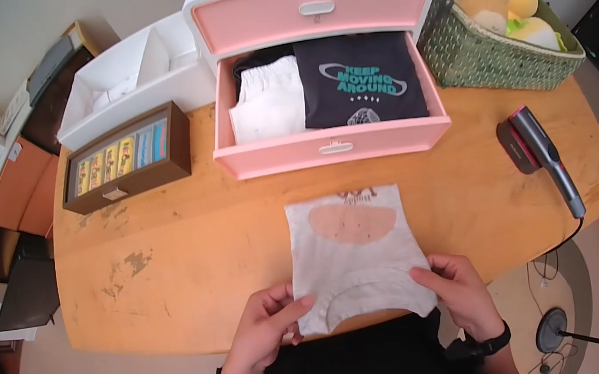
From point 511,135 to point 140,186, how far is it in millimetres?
664

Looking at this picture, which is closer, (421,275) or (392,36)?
(421,275)

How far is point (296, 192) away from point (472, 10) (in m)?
0.445

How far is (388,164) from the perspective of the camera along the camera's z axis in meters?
0.412

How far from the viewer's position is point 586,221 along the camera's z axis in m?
0.349

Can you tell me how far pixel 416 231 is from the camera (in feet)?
1.237

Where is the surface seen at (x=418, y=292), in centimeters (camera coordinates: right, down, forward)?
(14.7, 13.3, 29.2)

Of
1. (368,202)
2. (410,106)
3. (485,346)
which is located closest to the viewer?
(485,346)

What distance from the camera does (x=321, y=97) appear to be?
0.348 metres

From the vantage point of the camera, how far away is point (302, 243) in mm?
359

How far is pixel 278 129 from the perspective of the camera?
0.376 metres

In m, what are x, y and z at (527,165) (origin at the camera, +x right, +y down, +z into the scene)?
(0.420, -0.048, 0.362)

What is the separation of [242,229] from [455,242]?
0.337m

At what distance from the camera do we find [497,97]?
426 millimetres

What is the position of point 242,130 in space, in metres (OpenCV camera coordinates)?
(-0.082, -0.081, 0.375)

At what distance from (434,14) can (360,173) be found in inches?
13.00

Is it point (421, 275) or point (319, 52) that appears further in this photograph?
point (319, 52)

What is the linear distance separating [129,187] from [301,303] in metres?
0.343

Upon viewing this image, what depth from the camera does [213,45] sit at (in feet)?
1.132

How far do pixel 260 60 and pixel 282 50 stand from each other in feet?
0.141

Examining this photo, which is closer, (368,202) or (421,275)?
(421,275)

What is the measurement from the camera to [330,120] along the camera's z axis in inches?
13.67

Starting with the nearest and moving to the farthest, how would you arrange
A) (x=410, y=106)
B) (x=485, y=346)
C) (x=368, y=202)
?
(x=485, y=346) < (x=410, y=106) < (x=368, y=202)
